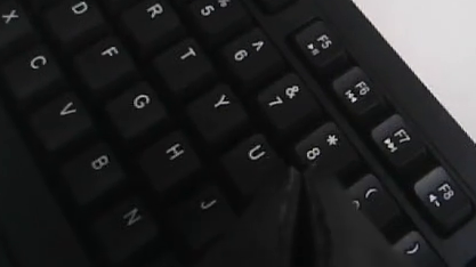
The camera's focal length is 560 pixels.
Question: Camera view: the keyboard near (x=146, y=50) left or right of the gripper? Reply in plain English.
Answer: In this image, the keyboard near (x=146, y=50) sits on the gripper's left.

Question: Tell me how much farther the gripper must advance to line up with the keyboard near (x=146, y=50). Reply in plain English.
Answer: Depth-wise, along the approach, the keyboard near (x=146, y=50) lies in front of the fingers by 65 mm.

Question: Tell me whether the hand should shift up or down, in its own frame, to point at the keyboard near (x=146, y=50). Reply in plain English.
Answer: For pointing at the keyboard near (x=146, y=50), the required vertical shift in the tool frame is up.

